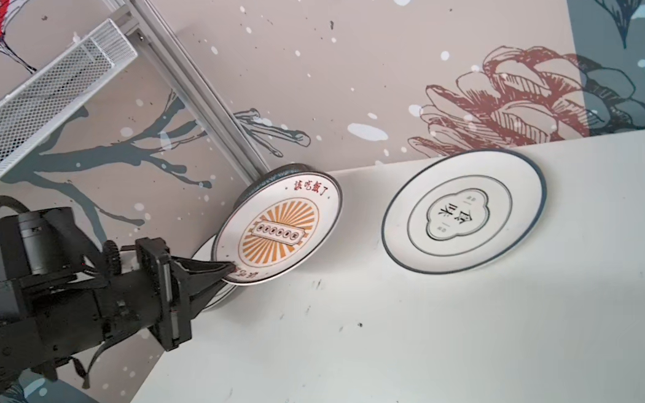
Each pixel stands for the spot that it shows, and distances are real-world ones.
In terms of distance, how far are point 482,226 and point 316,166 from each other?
0.367m

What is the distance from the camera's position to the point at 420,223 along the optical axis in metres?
0.503

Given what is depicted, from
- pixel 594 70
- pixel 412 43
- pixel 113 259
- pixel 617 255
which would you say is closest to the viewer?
pixel 617 255

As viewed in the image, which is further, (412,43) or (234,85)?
(234,85)

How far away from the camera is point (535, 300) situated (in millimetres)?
366

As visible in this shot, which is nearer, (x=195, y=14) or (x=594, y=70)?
(x=594, y=70)

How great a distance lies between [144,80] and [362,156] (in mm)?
379

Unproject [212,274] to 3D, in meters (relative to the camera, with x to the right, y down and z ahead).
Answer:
(-0.120, 0.076, 0.441)

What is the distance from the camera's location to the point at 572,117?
483 mm

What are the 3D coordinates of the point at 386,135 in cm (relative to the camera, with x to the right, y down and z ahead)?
(9.3, -8.9, 62.9)

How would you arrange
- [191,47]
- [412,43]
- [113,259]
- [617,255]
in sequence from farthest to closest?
[191,47], [412,43], [113,259], [617,255]

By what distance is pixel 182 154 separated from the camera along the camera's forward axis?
0.729 meters

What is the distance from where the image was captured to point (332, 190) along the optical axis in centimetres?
50.9

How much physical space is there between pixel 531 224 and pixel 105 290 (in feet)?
1.353

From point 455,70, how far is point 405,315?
28.2cm

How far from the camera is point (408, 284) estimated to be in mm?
455

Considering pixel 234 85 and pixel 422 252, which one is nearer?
pixel 422 252

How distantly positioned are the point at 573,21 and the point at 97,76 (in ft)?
1.877

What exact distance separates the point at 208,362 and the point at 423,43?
46.6cm

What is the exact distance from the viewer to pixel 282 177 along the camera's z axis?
56.3 centimetres

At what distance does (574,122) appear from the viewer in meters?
0.484

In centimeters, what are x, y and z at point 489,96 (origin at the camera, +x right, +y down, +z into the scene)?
(20.0, -11.6, 51.5)

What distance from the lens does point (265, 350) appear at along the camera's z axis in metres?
0.498
